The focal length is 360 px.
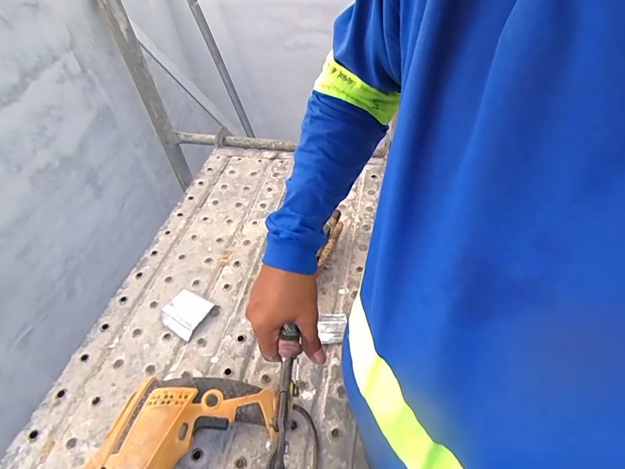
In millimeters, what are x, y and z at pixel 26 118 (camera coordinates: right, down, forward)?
(-537, -220, 709)

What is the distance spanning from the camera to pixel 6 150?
0.675 meters

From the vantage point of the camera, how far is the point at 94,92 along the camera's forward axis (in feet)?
2.818

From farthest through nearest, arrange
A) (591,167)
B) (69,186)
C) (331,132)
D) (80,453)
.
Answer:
(69,186) → (80,453) → (331,132) → (591,167)

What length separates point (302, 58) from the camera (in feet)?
3.773

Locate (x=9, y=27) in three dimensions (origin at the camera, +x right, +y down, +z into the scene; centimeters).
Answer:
(-52.9, -36.3, 66.1)

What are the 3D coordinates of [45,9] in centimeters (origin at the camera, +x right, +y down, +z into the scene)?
(-50.6, -42.7, 71.2)

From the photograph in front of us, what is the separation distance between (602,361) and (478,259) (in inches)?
2.59

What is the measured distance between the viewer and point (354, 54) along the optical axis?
33.5cm

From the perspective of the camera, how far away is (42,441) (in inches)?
18.02

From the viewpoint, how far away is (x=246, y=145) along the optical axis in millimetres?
918

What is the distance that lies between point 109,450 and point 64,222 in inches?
23.57

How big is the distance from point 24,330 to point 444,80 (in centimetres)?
89.4

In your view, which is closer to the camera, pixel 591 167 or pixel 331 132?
pixel 591 167

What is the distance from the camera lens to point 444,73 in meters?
0.193

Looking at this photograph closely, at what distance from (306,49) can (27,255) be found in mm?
907

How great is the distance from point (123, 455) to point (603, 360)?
423 millimetres

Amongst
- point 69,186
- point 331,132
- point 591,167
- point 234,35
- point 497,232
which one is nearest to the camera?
point 591,167

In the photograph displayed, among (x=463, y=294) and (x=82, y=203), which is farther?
(x=82, y=203)

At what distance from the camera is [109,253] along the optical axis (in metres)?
0.941

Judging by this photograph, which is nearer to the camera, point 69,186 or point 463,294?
point 463,294

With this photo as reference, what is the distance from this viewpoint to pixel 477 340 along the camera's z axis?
19.6 cm

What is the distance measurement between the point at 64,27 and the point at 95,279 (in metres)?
0.550
